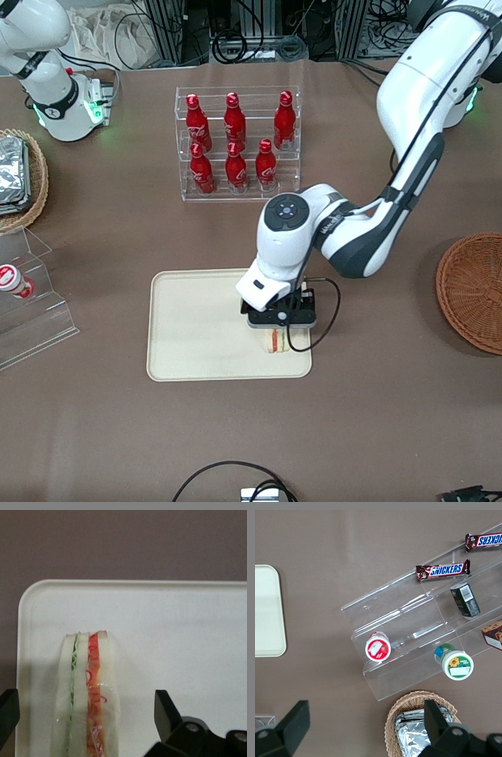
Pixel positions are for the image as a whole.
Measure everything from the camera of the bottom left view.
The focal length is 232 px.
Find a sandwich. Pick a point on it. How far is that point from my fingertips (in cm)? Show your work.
Where the fingertips would meet: at (88, 692), depth ≈ 16.3 cm
Sandwich: at (87, 697), depth ≈ 19.7 cm
Forward = object depth - fingertip depth = 19.7 - 16.3 = 3.4 cm
Right of the fingertips ≈ -0.3 cm
Down from the fingertips ≈ 1.4 cm
Total distance = √(forward² + right² + down²) = √(3.4² + (-0.3)² + 1.4²) = 3.7 cm
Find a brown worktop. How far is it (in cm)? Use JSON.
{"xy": [104, 526], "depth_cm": 27.9}
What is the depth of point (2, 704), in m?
0.126
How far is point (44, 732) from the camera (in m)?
0.251
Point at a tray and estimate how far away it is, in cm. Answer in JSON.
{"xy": [199, 651], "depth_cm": 26.9}
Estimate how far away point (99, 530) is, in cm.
27.8
